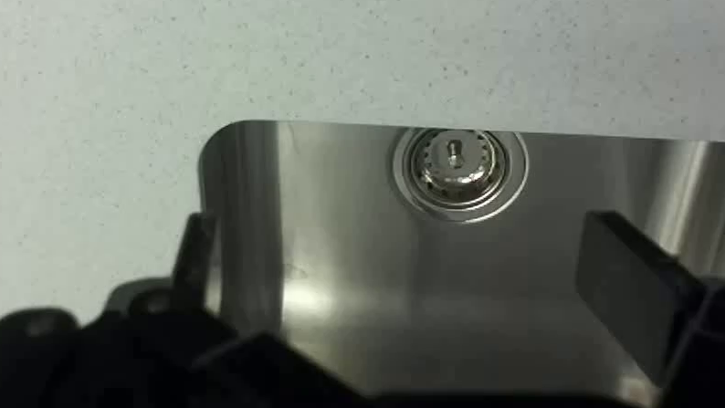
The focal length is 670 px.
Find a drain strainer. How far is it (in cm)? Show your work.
Location: (461, 166)
Edges: (394, 175), (525, 175)
Size in the image = 525 - 394 = 131 px
Physical size ≈ 11.5 cm
Depth = focal length × physical size / size in the image = 670 × 11.5 / 131 = 58.8 cm
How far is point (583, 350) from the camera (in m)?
0.633
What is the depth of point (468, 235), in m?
0.632
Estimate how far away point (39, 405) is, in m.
0.091
